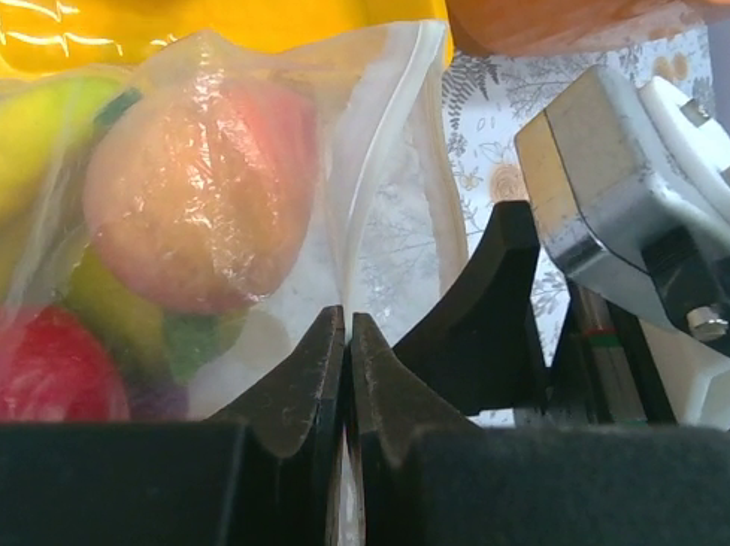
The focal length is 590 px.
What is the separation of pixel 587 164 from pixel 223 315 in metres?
0.118

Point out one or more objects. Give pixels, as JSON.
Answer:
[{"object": "white housing", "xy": [705, 155]}]

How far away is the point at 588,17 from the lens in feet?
1.157

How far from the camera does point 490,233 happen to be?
0.585ft

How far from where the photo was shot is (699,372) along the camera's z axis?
0.137 metres

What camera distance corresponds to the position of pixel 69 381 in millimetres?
186

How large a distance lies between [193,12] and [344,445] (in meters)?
0.283

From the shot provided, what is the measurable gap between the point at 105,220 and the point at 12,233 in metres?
0.053

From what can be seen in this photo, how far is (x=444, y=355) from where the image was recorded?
0.198 metres

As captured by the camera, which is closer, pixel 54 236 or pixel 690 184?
pixel 690 184

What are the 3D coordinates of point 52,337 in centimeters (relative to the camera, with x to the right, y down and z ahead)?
(-10.3, 2.1, 19.0)

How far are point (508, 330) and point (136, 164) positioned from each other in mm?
128

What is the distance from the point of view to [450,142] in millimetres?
425

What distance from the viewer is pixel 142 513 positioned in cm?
3.0

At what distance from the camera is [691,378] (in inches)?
5.47

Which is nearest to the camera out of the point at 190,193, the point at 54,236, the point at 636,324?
the point at 636,324

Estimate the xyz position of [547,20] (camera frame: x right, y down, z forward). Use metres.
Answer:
(0.115, -0.159, 0.364)

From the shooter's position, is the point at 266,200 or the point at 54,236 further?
the point at 54,236
